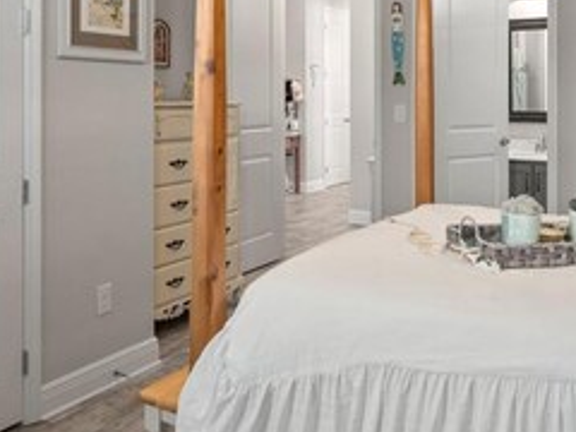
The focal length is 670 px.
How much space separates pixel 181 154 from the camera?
355cm

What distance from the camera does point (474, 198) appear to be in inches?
176

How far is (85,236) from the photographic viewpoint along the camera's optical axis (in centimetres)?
278

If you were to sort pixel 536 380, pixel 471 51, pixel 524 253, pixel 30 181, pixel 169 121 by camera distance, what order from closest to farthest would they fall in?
pixel 536 380, pixel 524 253, pixel 30 181, pixel 169 121, pixel 471 51

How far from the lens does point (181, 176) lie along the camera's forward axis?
3.58 m

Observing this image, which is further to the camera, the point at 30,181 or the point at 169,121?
the point at 169,121

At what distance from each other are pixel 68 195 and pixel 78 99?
38cm

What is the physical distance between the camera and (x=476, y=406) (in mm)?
1343

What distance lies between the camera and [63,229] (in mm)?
2676

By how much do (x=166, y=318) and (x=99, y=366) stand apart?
2.42 ft

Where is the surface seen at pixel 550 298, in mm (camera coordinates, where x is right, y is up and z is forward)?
(555, -163, 1458)

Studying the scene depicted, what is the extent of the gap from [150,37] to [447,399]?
2161 mm

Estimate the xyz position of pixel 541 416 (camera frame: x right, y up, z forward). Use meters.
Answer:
(0.46, -0.35, 1.29)

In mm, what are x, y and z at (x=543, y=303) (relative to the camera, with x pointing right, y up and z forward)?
(527, -169, 1425)

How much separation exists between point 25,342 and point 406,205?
8.73ft

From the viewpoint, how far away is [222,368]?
156 cm

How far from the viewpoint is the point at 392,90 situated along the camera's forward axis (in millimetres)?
4455

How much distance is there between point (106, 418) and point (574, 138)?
2.85 metres

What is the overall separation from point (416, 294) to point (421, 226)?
0.68 metres

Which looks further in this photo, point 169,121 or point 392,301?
point 169,121

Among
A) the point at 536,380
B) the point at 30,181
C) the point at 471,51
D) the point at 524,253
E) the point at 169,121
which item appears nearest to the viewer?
the point at 536,380

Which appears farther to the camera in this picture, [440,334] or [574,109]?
[574,109]

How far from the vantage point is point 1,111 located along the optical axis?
236 cm
